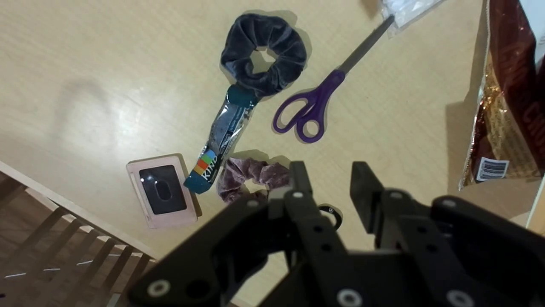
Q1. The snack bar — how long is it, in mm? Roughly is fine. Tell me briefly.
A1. I'd put the snack bar at 157 millimeters.

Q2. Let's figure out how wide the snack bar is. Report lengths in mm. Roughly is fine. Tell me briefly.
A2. Roughly 37 millimeters.

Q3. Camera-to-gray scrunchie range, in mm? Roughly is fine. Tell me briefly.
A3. Close to 379 millimeters.

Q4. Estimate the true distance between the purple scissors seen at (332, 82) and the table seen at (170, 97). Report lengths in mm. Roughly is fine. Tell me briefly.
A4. About 213 millimeters apart.

